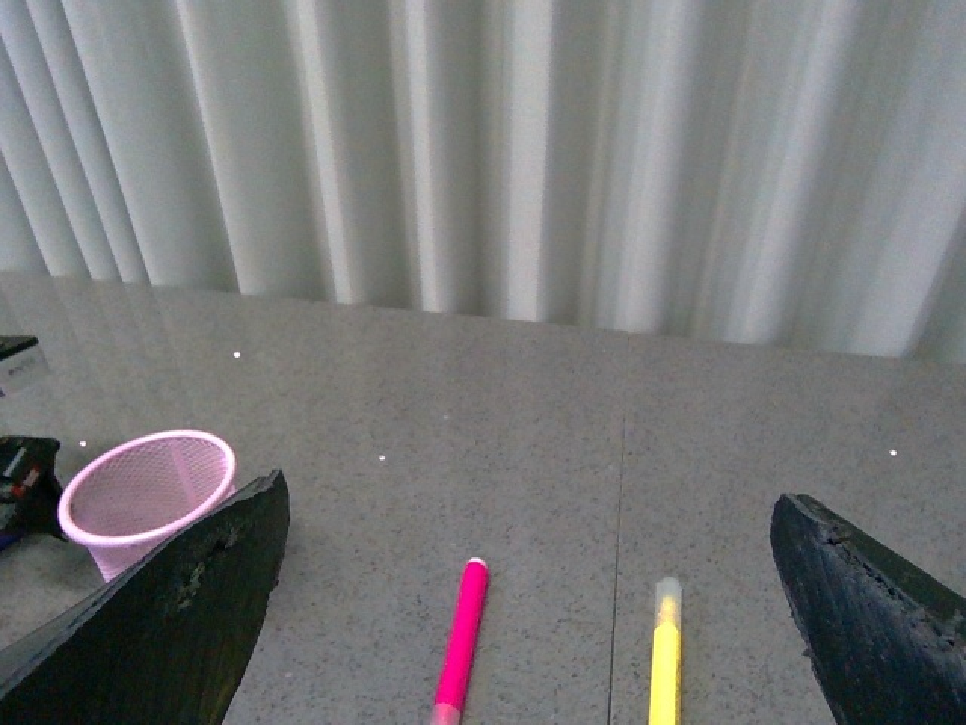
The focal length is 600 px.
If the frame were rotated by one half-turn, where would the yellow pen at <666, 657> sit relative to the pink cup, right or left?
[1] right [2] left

[2] left

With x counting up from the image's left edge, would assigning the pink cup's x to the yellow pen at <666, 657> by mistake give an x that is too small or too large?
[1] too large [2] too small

[2] too small

